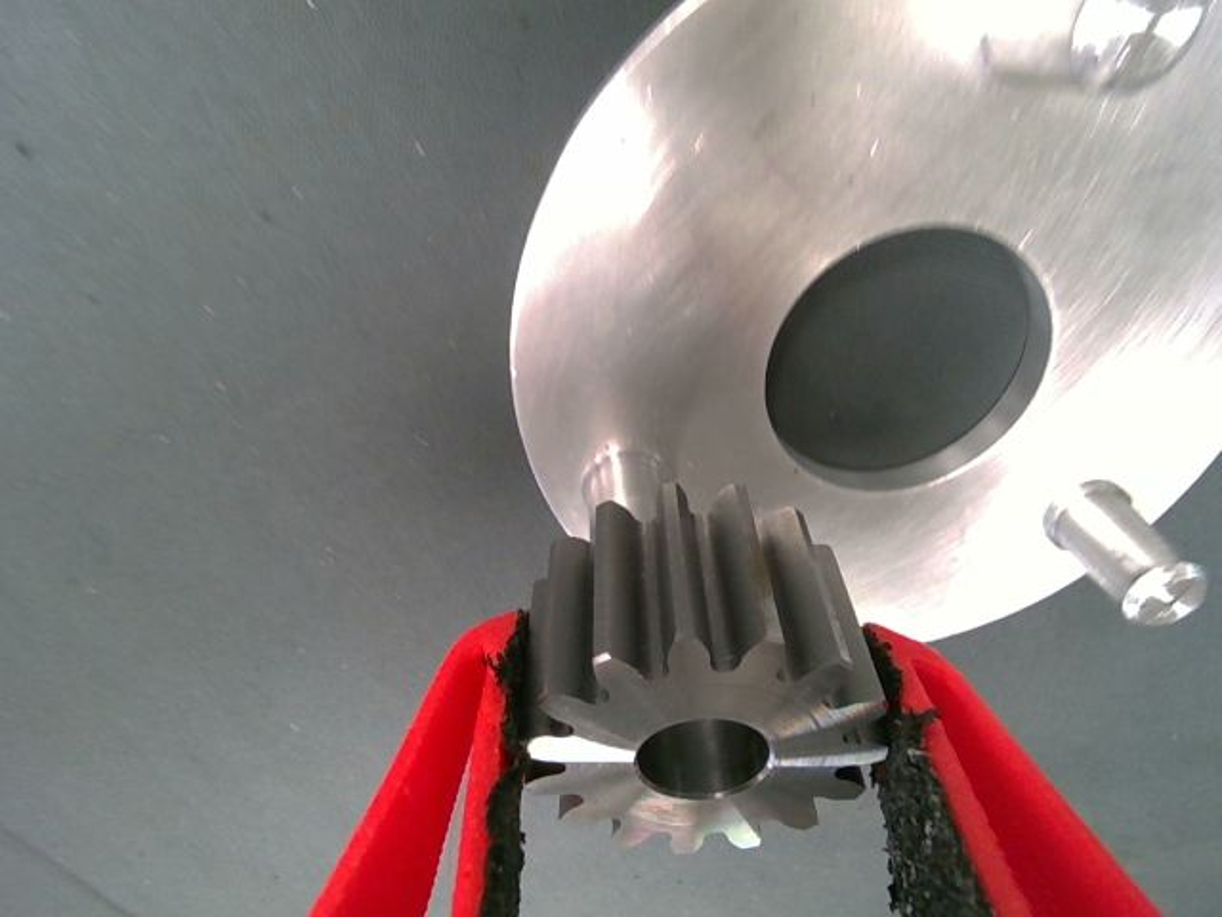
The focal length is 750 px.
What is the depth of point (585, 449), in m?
0.131
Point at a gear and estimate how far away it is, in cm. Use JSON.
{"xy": [707, 688], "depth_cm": 7.8}
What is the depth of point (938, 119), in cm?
10.6
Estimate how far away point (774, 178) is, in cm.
10.9
